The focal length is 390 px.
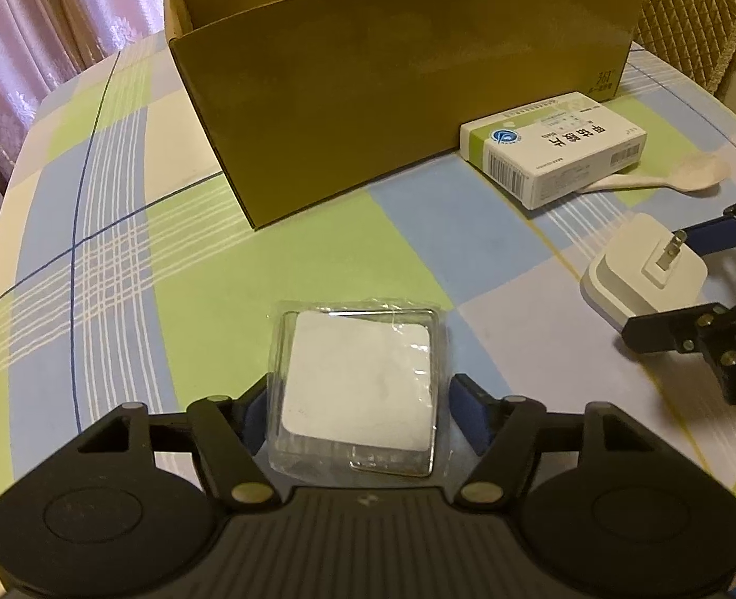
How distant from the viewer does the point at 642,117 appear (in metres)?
0.266

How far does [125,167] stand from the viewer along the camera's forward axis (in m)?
0.279

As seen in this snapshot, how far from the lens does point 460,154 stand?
250mm

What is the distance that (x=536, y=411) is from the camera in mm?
91

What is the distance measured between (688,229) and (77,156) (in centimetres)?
51.9

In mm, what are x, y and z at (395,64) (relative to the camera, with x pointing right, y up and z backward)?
(14, 117, -169)

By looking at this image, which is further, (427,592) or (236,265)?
(236,265)

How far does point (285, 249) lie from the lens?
0.734ft

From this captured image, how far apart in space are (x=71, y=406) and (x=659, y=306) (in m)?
0.331

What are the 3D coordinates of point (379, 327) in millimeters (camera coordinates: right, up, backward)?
(4, -11, -152)

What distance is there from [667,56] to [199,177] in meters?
0.952

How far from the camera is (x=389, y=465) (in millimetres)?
127

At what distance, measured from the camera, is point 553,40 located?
192 millimetres

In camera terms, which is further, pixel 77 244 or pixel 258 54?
pixel 77 244

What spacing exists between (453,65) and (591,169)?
0.109 m

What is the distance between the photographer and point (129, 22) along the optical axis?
889mm

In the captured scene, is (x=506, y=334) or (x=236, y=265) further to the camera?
(x=236, y=265)

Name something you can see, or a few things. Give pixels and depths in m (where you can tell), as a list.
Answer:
- white spoon (675, 174): 0.227 m
- brown cardboard box (391, 82): 0.178 m
- white plug adapter (638, 274): 0.162 m
- white medicine box (560, 153): 0.201 m
- clear-wrapped square packet (360, 382)
